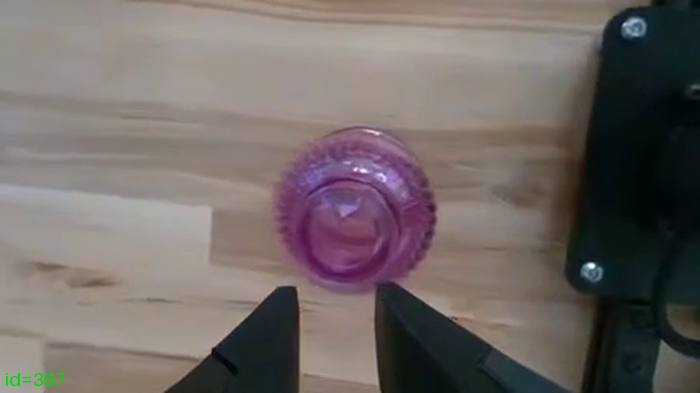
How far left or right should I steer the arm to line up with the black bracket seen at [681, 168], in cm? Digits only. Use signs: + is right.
14.0
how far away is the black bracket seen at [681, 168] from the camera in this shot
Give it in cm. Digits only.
19.9
